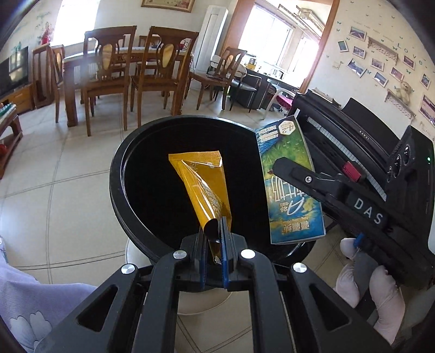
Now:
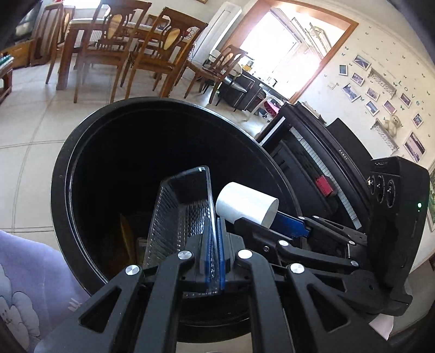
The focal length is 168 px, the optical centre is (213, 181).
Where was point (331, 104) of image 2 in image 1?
[340, 85]
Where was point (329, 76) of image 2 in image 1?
[331, 56]
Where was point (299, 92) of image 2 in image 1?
[307, 79]
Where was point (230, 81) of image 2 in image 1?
[238, 83]
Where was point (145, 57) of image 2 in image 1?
[147, 79]
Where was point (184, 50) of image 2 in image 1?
[184, 63]
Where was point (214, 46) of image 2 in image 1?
[213, 52]
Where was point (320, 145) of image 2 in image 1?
[340, 130]
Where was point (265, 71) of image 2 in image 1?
[269, 65]
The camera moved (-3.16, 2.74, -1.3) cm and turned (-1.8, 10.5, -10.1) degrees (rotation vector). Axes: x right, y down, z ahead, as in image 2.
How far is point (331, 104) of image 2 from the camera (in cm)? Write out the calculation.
Match in image 1: (340, 85)
Lens distortion: too large to triangulate
Depth by eye ~ 133.9 cm
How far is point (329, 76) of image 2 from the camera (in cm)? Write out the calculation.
Match in image 1: (331, 56)
Lens distortion: too large to triangulate
Depth by eye ~ 129.2 cm
